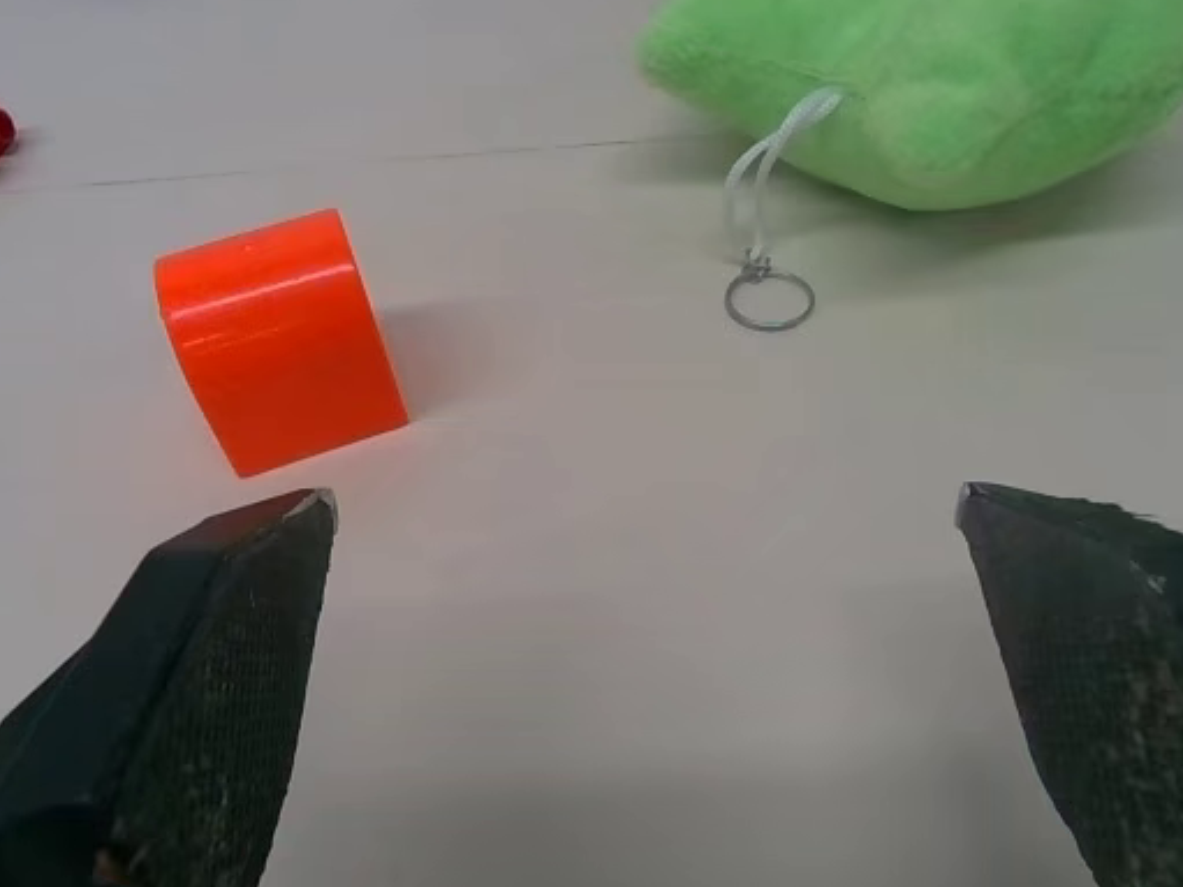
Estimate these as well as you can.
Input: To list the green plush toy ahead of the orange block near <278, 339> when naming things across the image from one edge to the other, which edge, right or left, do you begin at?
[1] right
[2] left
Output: 1
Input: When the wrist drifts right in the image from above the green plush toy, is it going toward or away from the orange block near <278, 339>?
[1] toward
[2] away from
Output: 2
